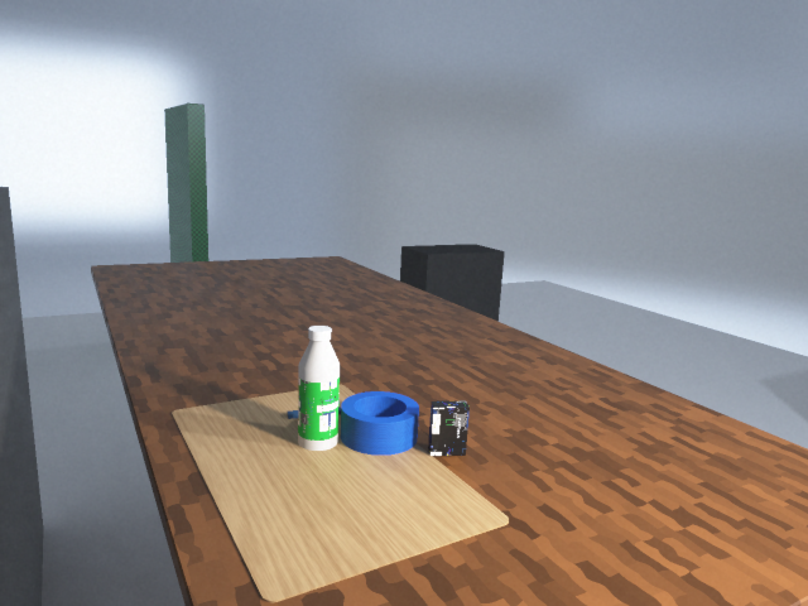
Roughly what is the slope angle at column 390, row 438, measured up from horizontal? 90 degrees
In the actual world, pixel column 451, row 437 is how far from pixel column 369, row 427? 11cm
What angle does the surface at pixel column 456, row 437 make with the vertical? 0 degrees
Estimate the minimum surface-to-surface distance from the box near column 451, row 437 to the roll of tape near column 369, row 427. 2cm
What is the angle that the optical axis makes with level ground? 14 degrees
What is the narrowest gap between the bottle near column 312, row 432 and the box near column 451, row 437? 13cm
